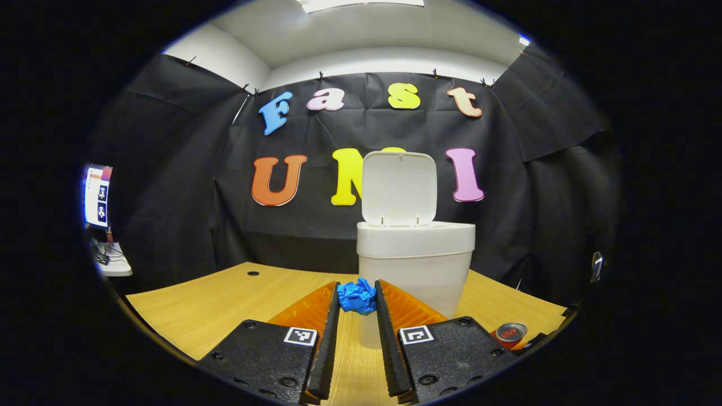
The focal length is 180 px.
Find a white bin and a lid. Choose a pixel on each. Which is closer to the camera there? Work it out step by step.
White bin: pixel (414, 248), depth ~ 23.5 cm
Lid: pixel (399, 172), depth ~ 40.9 cm
Depths: 23.5 < 40.9
Answer: white bin
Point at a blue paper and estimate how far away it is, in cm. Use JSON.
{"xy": [357, 294], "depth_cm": 12.4}
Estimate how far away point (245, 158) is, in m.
0.795
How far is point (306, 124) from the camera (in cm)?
83.7
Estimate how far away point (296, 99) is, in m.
0.840
